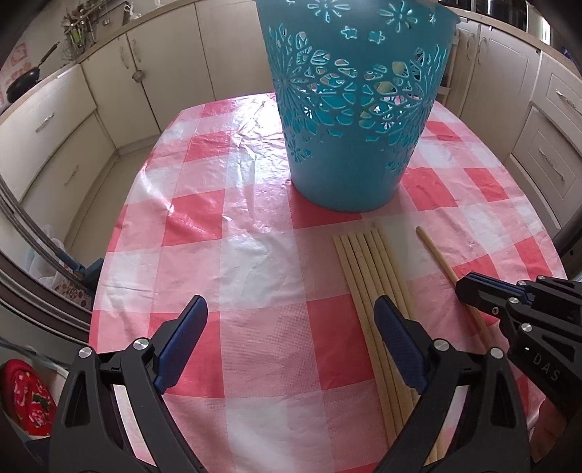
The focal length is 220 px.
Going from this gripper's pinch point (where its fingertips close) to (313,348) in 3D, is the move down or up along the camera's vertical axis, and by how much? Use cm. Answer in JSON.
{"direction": "down", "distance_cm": 3.2}

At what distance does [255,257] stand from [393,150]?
120 millimetres

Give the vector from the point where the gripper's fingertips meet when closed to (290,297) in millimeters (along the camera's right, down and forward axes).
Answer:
(1, 5, 11)

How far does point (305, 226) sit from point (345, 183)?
0.150 ft

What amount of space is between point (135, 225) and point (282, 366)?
183 mm

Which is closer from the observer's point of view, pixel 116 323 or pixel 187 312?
pixel 187 312

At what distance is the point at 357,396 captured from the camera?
0.339 ft

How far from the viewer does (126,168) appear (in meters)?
1.027

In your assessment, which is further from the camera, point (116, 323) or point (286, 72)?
point (116, 323)

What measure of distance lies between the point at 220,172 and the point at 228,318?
5.84 inches

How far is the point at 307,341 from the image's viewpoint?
0.409 feet

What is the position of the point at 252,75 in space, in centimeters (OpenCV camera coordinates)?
(-17.9, -78.0, 87.8)

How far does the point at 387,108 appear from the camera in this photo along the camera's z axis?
0.095 m

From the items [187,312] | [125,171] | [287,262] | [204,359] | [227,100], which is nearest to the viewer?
[187,312]

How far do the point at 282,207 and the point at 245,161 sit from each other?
0.079 meters

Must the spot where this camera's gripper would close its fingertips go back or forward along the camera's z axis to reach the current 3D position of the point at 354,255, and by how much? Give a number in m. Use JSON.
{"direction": "forward", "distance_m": 0.025}

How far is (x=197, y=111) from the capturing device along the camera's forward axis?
314 mm

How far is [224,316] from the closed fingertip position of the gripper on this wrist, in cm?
4.5

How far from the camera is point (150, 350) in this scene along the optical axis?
0.207 ft

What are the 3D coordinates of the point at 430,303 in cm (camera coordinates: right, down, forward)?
(9.9, 4.7, 12.9)

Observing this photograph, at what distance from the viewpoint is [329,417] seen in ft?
0.323

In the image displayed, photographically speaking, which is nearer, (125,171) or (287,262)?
(287,262)

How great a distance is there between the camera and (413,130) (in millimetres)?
113

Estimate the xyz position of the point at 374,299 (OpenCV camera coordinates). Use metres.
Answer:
(0.056, 0.041, 0.135)

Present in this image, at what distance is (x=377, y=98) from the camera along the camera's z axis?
9.0cm

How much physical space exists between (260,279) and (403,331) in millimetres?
99

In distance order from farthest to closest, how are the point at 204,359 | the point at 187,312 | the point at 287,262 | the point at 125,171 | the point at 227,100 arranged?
1. the point at 125,171
2. the point at 227,100
3. the point at 287,262
4. the point at 204,359
5. the point at 187,312
